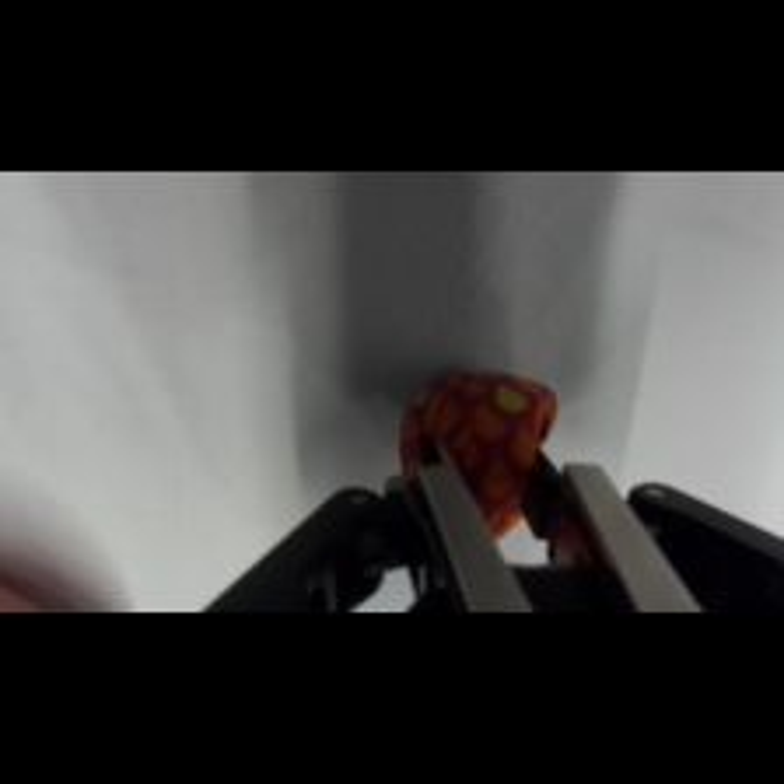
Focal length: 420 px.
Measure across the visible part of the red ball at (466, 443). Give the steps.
Actual span ≈ 4.6 cm
Edges: (402, 422), (532, 465)
Apparent span = √((532 - 402)² + (465 - 422)²) = 137 px
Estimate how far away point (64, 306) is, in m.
0.150
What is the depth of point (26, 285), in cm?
14.8
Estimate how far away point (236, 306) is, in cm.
15.4
